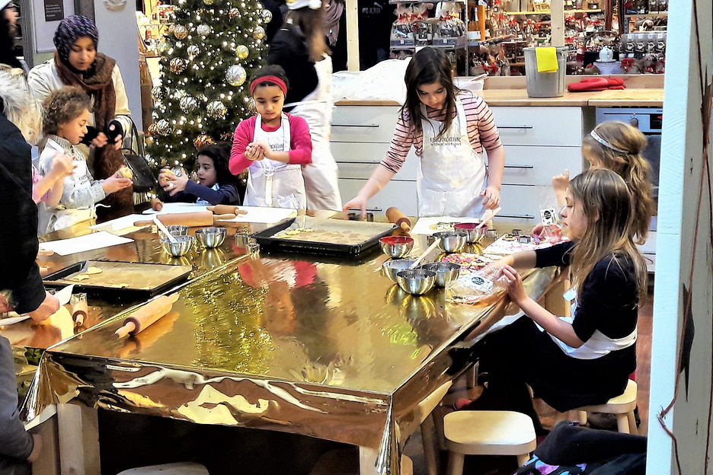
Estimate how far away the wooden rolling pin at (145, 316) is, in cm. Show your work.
Endpoints: (116, 336), (174, 296)
Actual size ≈ 18.8 cm
Size in the image = √((174 - 116)² + (336 - 296)²) = 70 px
Focal length ≈ 990 px
Distance from the camera = focal length · actual size / size in the image = 990 · 18.8 / 70 = 265.9 cm
